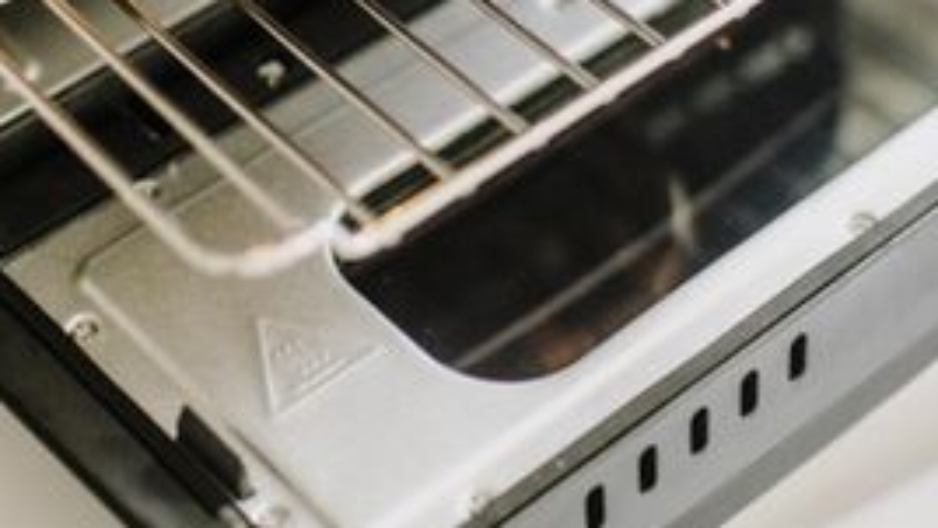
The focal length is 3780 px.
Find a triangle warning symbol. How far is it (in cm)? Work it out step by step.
Location: (299, 361)
Edge pixels: (264, 368), (372, 351)
Span in pixels = sqrt((372 - 264)^2 + (368 - 351)^2) = 109 px
True span: about 2.2 cm
Distance from the camera = focal length * true span / span in pixels = 3780 * 2.2 / 109 = 76.3 cm
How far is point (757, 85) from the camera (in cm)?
84.0
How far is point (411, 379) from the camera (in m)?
0.77
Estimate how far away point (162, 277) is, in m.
0.79
